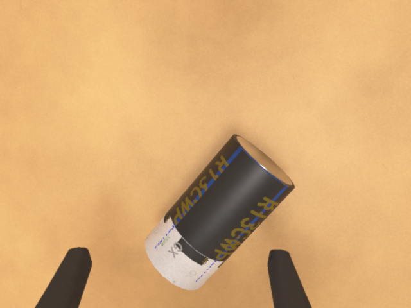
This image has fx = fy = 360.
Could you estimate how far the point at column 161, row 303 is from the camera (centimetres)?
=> ~18.5cm
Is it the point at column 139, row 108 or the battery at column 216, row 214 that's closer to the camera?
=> The battery at column 216, row 214
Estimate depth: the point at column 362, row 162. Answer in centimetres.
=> ~15.6cm
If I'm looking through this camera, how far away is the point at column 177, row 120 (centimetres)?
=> ~16.5cm
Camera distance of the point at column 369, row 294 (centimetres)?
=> ~16.6cm
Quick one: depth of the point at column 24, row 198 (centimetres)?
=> ~18.6cm
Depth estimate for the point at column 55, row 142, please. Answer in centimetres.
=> ~17.7cm
